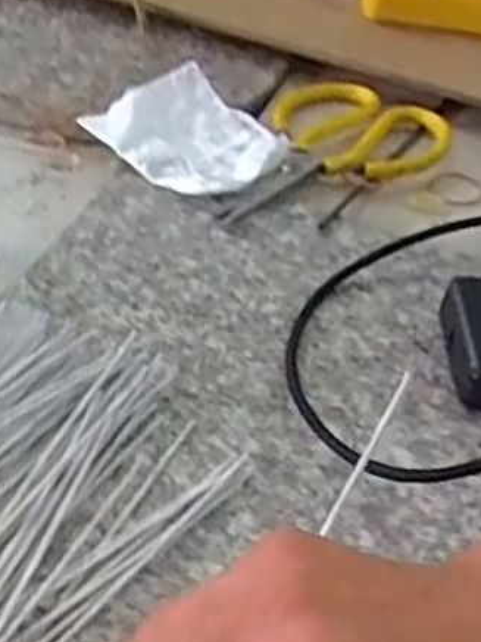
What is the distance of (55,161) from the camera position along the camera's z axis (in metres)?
0.596

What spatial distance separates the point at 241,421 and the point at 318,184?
0.210 metres

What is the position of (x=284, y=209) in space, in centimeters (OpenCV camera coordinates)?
(2.4, -6.2, 55.7)

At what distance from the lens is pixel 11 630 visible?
0.320 metres

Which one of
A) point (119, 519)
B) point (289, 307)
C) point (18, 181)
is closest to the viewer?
point (119, 519)

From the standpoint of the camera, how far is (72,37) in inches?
26.99

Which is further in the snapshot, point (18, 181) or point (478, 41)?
point (478, 41)

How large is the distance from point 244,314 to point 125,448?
0.370 ft

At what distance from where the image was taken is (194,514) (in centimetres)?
37.6

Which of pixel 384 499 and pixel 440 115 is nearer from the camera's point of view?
pixel 384 499

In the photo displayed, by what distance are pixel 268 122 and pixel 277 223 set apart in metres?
0.102

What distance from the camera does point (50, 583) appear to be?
339 millimetres

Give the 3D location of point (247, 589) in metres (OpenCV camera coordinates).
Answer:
(0.002, 0.072, 0.247)

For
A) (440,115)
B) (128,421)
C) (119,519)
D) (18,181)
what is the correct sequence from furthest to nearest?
(440,115), (18,181), (128,421), (119,519)

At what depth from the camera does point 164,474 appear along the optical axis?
15.59 inches

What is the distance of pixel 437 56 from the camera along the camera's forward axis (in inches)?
29.89

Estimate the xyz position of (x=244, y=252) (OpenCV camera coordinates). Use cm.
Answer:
(0.2, -3.6, 52.0)

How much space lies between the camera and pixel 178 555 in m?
0.364

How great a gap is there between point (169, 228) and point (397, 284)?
0.126 metres

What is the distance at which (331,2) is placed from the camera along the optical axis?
0.762 meters

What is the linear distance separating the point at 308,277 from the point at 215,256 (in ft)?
0.165

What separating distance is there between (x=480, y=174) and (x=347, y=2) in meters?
0.214

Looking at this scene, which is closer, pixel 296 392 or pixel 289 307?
pixel 296 392
